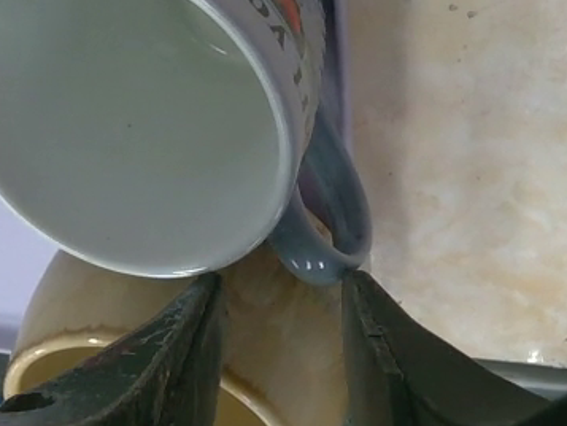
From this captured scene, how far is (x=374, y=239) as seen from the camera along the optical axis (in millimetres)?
227

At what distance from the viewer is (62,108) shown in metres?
0.13

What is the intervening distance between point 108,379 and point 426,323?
0.18m

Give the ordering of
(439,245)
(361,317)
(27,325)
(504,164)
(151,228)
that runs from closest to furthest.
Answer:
(361,317)
(151,228)
(27,325)
(504,164)
(439,245)

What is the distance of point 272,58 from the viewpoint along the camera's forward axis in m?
0.10

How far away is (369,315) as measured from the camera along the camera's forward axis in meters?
0.11

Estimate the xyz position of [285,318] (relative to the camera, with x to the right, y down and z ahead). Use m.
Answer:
(0.001, 0.027, 0.161)

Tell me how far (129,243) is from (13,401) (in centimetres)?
6.0

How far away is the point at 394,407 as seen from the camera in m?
0.08

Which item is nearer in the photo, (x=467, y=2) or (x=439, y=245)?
(x=467, y=2)

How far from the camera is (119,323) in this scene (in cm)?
14.9

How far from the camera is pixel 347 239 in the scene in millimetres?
156

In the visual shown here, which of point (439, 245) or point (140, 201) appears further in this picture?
point (439, 245)

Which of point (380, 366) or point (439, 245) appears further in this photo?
point (439, 245)

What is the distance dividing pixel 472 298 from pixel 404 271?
2.8 cm

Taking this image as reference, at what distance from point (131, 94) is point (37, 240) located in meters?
0.14

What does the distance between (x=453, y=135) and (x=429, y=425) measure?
145 millimetres

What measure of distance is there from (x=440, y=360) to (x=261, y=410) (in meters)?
0.07

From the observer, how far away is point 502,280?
22.4cm

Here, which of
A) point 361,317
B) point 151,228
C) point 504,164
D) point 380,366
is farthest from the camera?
point 504,164

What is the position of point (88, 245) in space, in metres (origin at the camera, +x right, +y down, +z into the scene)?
(-0.041, 0.007, 0.132)

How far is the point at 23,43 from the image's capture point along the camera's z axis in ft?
0.39

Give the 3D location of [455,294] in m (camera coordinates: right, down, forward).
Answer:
(0.064, 0.031, 0.233)
